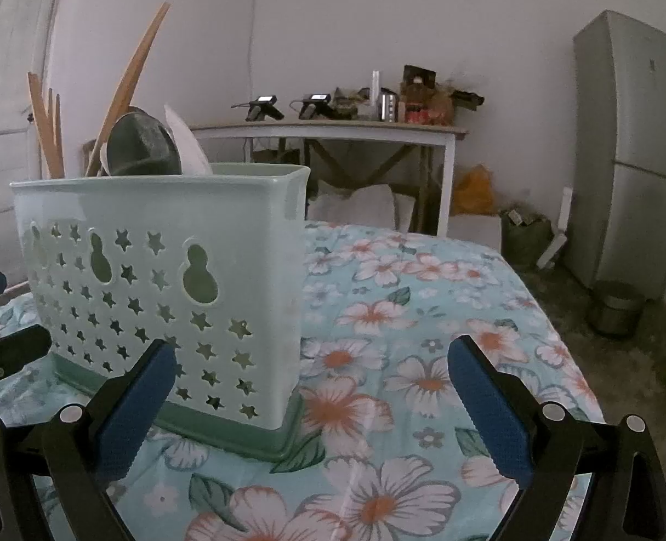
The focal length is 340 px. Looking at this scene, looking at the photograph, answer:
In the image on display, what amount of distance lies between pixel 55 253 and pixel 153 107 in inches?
83.56

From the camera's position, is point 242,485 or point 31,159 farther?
point 31,159

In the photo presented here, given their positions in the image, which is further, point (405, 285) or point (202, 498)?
point (405, 285)

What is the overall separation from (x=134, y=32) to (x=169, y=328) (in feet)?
7.092

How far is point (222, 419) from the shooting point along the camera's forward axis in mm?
155

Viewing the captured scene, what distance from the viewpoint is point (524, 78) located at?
1.731 metres

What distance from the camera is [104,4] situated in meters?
1.084

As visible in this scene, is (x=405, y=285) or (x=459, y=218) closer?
(x=405, y=285)

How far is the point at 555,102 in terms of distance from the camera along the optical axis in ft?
5.608

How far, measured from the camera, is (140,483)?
120 millimetres

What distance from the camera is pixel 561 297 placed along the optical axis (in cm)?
151.4

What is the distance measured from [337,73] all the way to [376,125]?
1.451 meters

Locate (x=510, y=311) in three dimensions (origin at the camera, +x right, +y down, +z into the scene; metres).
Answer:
(0.184, 0.045, 0.314)

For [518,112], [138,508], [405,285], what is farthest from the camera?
[518,112]

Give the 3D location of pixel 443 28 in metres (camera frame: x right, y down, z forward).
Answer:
(0.806, -1.658, 1.804)

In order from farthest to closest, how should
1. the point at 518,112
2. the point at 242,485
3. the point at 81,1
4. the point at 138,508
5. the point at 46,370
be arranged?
the point at 518,112 → the point at 81,1 → the point at 46,370 → the point at 242,485 → the point at 138,508

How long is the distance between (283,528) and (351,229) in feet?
1.506

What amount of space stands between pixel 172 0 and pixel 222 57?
0.681 metres

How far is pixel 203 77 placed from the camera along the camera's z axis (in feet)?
6.658

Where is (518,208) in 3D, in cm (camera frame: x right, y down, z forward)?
(122.6, -38.5, 195.4)

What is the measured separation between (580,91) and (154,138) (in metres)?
2.527

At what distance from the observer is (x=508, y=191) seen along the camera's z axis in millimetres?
2010

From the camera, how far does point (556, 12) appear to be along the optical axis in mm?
1443
